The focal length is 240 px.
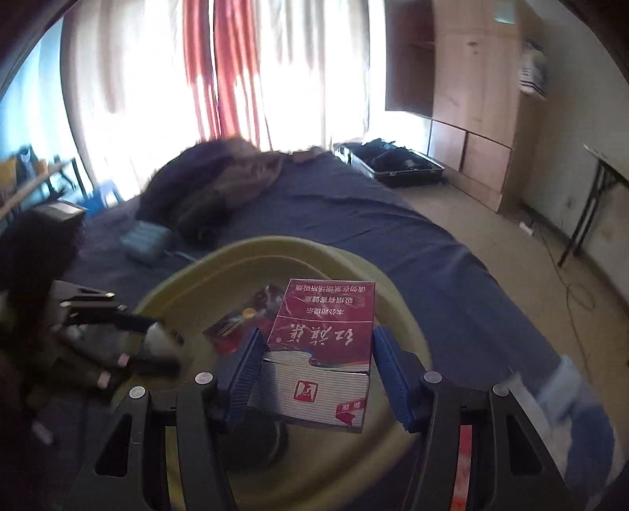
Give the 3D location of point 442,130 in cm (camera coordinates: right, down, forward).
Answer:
(98.0, -108.6, 149.7)

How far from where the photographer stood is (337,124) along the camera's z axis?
1864mm

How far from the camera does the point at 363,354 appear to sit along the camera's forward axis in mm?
106

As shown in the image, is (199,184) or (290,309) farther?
(199,184)

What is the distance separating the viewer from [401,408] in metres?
0.071

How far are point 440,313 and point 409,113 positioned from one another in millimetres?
2227

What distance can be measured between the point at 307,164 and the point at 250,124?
140.9 centimetres

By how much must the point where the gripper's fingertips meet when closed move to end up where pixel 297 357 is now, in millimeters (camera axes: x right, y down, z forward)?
(-10, 4, -20)

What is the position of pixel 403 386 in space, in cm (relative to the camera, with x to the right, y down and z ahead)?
(3.0, 4.0, 7.4)

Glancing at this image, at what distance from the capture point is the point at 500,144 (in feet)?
3.518

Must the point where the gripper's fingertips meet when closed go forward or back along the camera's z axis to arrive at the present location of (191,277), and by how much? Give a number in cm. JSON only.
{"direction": "forward", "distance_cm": 8.9}

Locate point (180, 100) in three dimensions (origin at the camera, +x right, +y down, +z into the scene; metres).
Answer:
(-0.934, -1.167, 1.191)

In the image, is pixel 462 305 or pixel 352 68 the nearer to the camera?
pixel 462 305

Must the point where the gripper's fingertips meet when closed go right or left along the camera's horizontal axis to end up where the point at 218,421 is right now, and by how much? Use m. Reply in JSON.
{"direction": "left", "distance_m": 0.031}

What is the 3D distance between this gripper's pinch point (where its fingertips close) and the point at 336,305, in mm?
20

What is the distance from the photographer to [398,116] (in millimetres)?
1911

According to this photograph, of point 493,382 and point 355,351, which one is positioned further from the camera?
point 493,382

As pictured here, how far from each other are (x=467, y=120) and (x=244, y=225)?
5.759 ft

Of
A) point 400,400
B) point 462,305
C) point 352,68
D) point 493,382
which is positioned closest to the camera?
point 400,400

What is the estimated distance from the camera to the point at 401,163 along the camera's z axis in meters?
1.583

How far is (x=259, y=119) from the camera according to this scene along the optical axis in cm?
155.4

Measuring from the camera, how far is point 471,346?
7.19 inches

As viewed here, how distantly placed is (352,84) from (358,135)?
0.498 metres

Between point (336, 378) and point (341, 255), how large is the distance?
0.126 metres

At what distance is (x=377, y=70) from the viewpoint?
155.7cm

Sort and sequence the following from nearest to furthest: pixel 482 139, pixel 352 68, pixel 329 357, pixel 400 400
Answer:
pixel 400 400 → pixel 329 357 → pixel 482 139 → pixel 352 68

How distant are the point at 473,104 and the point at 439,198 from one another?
2.495 feet
